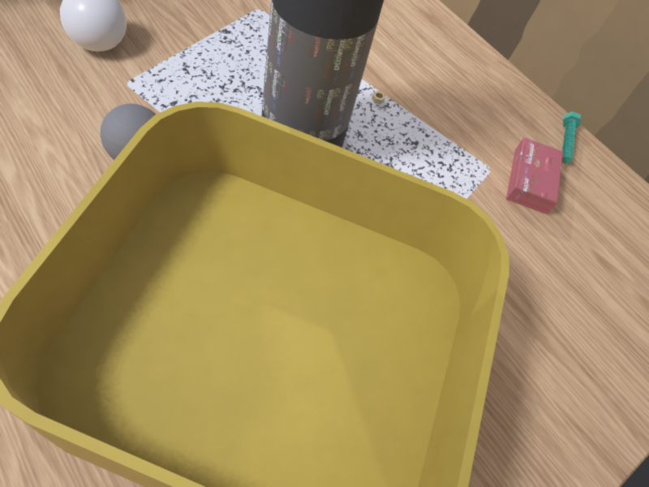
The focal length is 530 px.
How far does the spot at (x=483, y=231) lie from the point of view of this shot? about 43.0 cm
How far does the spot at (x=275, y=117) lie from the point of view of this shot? about 49.1 cm
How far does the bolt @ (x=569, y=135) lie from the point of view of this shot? about 60.6 cm
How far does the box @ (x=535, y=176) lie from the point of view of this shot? about 55.0 cm
